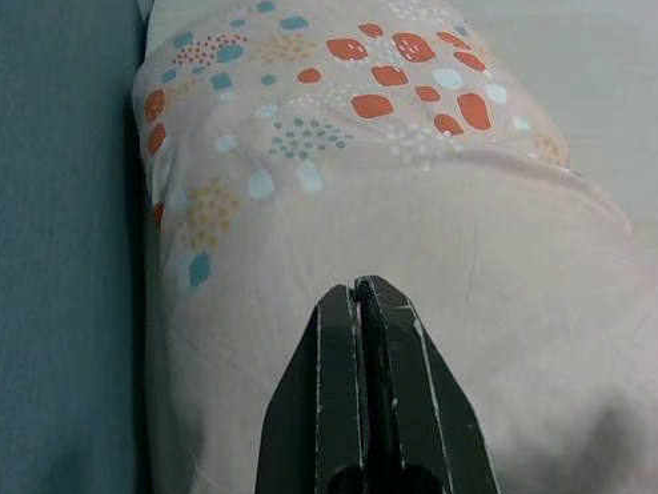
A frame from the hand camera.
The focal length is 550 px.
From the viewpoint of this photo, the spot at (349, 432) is 7 cm away.
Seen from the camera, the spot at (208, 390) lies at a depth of 32 cm.
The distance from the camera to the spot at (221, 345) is 33 cm.
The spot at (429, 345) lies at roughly 8 cm from the camera.
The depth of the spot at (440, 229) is 35 cm.
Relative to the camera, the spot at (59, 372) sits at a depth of 31 cm.
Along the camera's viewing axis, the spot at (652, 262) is 38 cm out.
